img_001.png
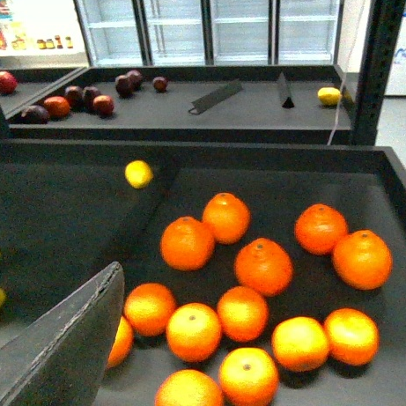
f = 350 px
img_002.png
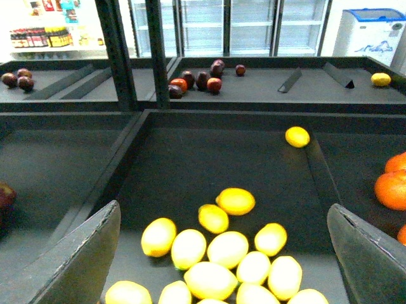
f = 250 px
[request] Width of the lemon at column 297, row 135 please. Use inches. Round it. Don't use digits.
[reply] Three inches
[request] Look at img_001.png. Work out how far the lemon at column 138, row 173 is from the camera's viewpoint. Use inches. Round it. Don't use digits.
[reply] Thirty-five inches
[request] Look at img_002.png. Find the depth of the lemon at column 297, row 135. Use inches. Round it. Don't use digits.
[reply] Thirty-three inches
